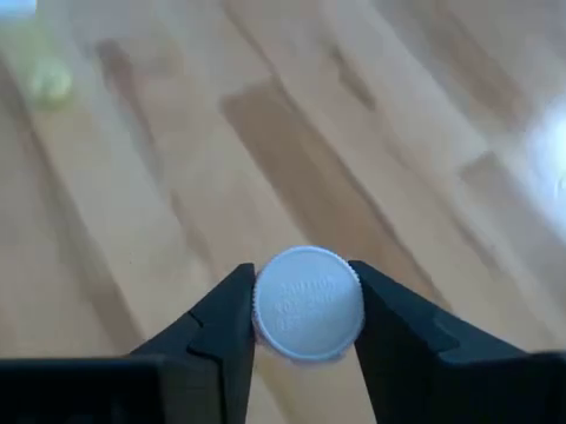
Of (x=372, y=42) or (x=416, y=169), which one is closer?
(x=416, y=169)

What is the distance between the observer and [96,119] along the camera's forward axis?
19.5 cm

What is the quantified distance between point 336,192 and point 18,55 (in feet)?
0.611

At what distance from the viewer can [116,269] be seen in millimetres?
172

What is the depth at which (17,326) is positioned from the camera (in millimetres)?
157

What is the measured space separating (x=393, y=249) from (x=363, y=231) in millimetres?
18

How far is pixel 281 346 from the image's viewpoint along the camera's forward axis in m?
0.085

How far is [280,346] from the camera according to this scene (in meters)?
0.085

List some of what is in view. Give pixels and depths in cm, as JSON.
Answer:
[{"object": "white-capped bottle", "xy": [309, 303], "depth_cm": 8.8}]

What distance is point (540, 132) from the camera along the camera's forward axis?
0.247 m

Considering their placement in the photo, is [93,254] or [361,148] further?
[361,148]

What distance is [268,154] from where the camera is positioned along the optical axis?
20.6 centimetres

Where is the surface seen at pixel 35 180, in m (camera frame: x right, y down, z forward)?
(-0.119, -0.015, 0.179)

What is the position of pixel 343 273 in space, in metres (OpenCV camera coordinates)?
(0.014, 0.015, 0.092)

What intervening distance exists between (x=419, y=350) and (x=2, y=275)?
0.577 feet

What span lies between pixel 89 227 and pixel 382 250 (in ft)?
0.475

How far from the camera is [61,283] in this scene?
0.166m

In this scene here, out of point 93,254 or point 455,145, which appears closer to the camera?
point 93,254
